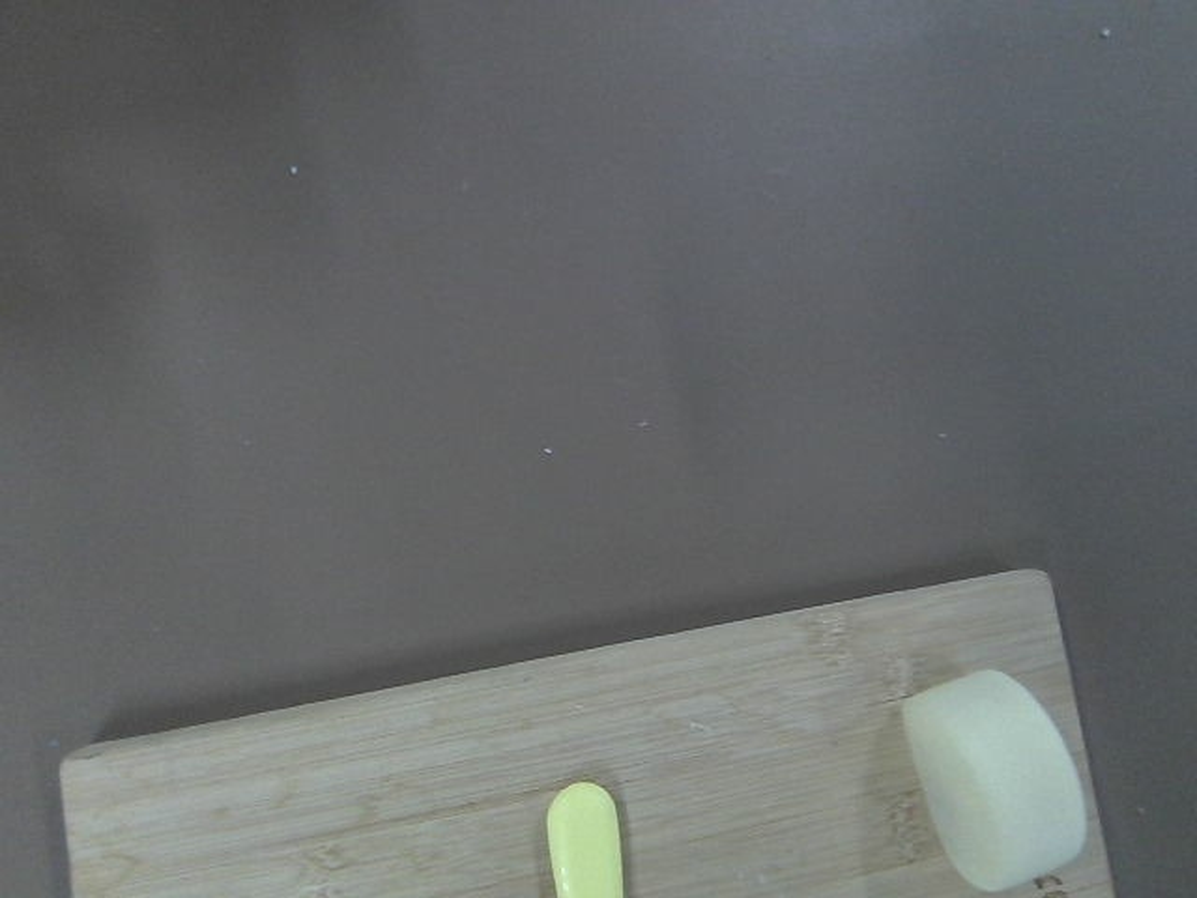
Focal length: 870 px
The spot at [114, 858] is 1.7 centimeters above the table.
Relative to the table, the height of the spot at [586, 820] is 2.3 centimeters.
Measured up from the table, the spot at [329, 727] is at 1.6 centimeters.
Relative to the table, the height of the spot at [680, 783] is 1.7 centimeters.
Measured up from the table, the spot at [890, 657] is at 1.6 centimeters.
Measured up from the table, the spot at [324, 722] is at 1.6 centimeters.
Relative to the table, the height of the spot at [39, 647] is 0.0 centimeters.
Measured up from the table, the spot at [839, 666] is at 1.6 centimeters.
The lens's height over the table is 30.4 centimeters.
